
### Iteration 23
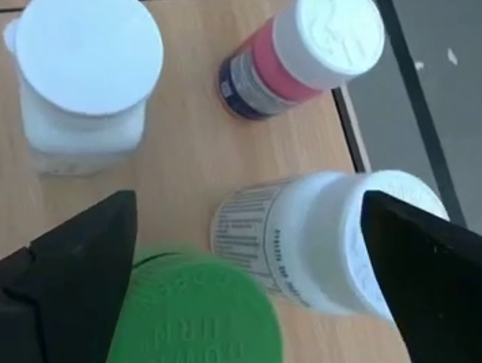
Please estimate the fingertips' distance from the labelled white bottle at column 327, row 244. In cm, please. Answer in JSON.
{"result_cm": 3.4}
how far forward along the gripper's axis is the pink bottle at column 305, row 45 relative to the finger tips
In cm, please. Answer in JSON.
{"result_cm": 6.0}
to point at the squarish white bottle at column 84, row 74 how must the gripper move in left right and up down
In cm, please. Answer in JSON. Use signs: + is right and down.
{"right_cm": -4.5, "down_cm": -2.9}
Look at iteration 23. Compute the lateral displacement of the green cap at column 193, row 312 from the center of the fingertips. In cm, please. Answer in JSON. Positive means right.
{"right_cm": -1.5}
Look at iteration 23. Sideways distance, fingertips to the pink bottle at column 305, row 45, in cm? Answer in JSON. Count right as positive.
{"right_cm": 2.2}

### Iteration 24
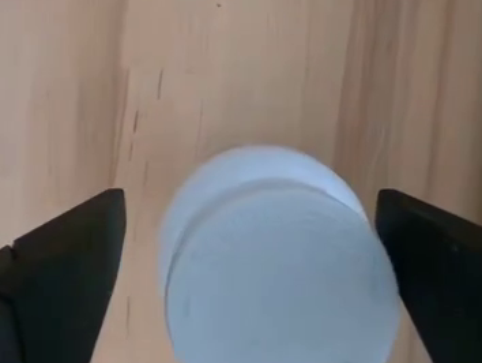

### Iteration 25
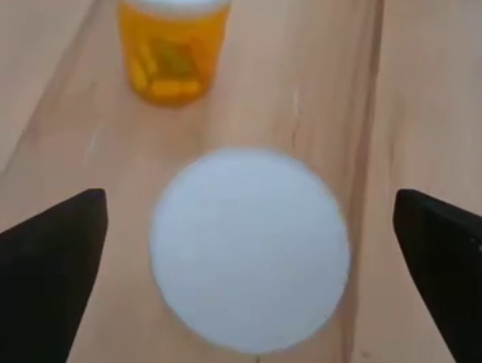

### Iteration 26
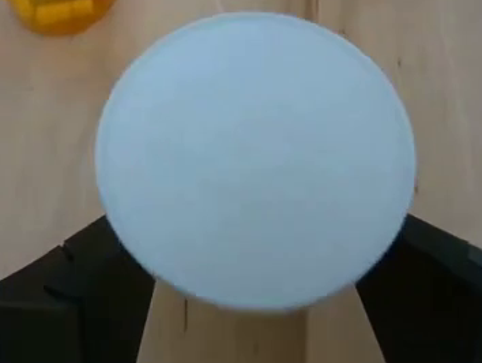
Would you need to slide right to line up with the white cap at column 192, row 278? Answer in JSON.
{"result": false}
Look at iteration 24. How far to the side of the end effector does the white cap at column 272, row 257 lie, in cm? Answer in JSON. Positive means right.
{"right_cm": 0.1}
